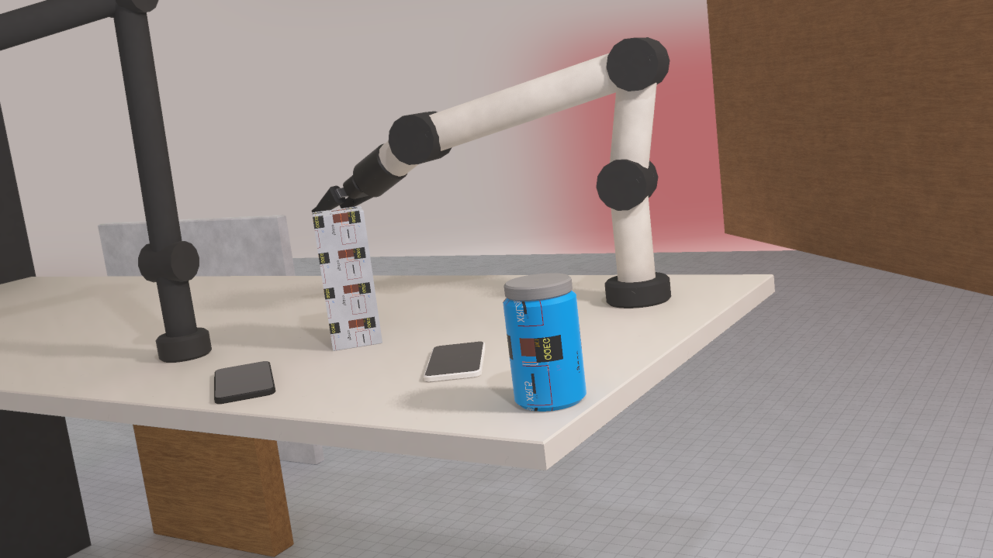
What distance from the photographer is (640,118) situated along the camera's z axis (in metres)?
1.451

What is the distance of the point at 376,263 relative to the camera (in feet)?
22.494

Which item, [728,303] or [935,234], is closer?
[728,303]

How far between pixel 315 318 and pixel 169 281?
272 millimetres

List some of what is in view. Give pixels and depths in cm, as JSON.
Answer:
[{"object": "box", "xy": [347, 277], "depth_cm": 144.0}]

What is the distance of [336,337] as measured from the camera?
1450 millimetres

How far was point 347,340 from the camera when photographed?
57.25 inches

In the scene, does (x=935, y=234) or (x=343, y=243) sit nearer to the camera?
(x=343, y=243)

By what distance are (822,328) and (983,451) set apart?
1.364m

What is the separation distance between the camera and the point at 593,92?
1.458 m

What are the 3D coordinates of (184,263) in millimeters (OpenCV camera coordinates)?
(-451, -22, 1489)

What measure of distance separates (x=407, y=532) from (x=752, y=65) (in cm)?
400.5

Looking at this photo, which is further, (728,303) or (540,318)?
(728,303)

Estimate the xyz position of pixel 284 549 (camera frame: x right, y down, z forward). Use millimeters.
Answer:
(-531, 677, 2580)

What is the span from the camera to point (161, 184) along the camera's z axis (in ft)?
4.821

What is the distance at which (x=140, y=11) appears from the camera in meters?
1.430

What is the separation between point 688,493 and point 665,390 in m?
0.864

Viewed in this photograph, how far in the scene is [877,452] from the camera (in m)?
2.750
